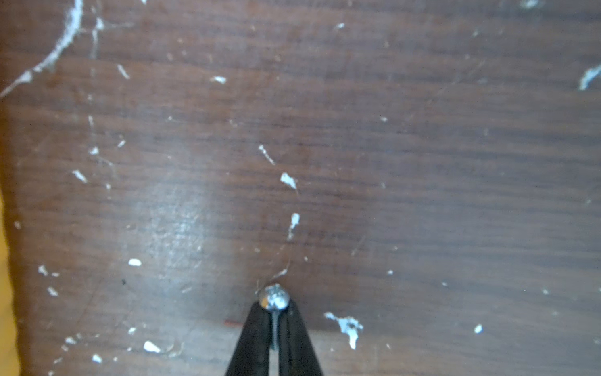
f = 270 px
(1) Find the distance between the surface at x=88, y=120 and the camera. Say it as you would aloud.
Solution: seven centimetres
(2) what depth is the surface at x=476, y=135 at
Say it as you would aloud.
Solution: nine centimetres
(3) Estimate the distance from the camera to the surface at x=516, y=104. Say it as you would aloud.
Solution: nine centimetres
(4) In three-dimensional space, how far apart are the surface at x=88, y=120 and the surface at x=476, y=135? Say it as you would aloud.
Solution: twelve centimetres
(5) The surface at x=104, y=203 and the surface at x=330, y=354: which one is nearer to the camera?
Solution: the surface at x=104, y=203
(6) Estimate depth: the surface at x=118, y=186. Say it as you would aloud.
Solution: eight centimetres
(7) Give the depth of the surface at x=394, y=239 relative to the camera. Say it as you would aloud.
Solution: ten centimetres
